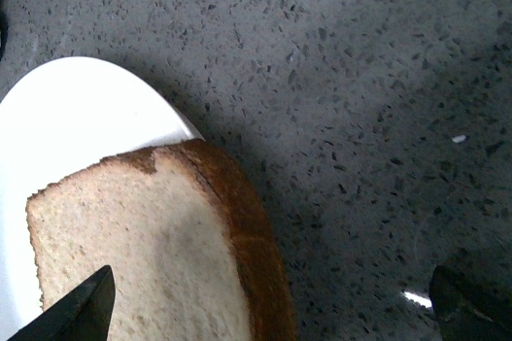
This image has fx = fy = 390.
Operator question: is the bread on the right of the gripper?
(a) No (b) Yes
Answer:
a
